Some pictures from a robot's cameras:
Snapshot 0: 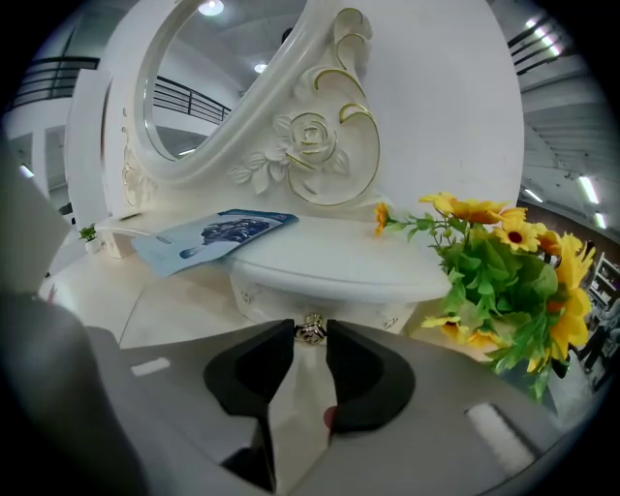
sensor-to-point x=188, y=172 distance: 18.9 centimeters.
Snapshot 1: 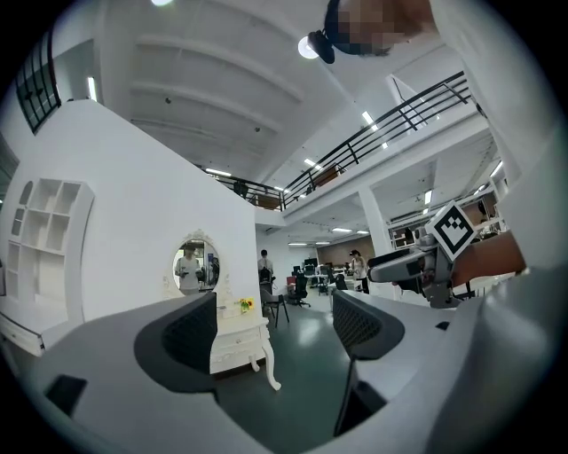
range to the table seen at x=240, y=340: 79.5 centimeters.
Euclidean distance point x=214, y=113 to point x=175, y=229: 453.0 centimeters.
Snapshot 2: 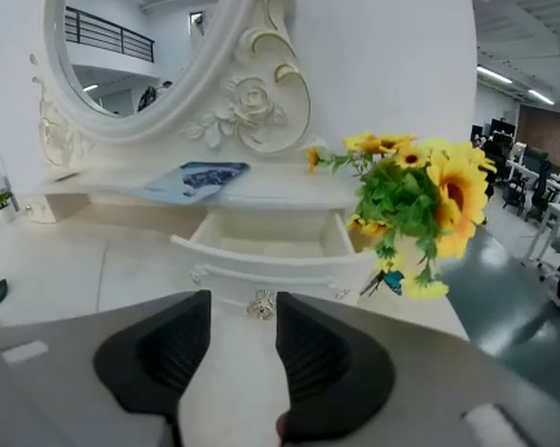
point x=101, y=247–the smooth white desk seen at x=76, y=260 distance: 4.5 centimeters.
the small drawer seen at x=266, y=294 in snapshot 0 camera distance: 11.9 centimeters.
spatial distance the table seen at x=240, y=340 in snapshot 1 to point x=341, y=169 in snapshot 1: 367.3 centimeters.
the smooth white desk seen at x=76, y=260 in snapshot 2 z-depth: 20.2 centimeters.
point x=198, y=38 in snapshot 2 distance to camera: 20.2 centimeters.
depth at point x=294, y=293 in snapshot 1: 418.5 centimeters.
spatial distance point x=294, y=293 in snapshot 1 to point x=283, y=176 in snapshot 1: 487.0 centimeters.
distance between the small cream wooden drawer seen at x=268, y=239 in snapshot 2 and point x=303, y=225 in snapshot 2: 4.7 centimeters.
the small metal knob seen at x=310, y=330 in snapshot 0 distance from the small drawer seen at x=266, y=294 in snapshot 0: 4.7 centimeters.
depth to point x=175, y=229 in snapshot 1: 109.2 centimeters.
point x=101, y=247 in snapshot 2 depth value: 23.2 centimeters.
